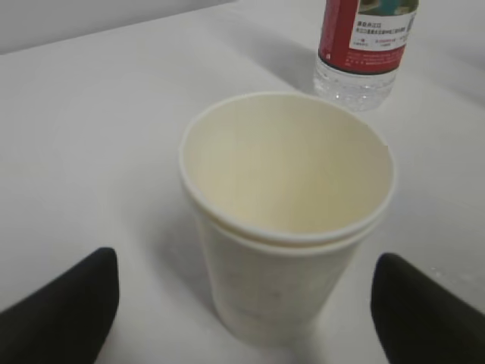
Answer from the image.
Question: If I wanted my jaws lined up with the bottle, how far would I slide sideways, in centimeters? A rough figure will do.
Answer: 8cm right

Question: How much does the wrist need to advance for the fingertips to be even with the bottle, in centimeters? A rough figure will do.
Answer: 17cm

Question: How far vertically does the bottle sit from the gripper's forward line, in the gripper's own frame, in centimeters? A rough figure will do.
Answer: 7cm up

